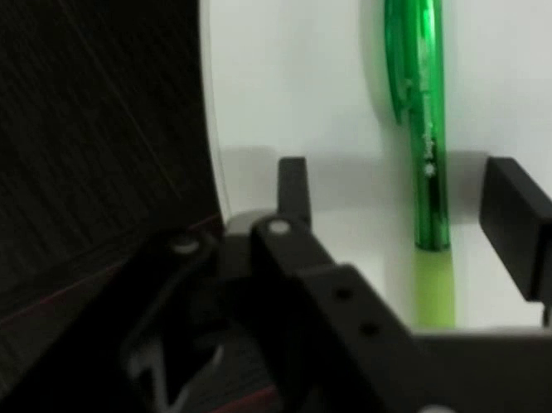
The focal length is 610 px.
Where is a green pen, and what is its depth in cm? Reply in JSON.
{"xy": [428, 75], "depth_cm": 16.1}
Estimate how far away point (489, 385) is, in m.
0.09
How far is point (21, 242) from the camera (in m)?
0.93
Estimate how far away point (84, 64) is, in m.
0.86
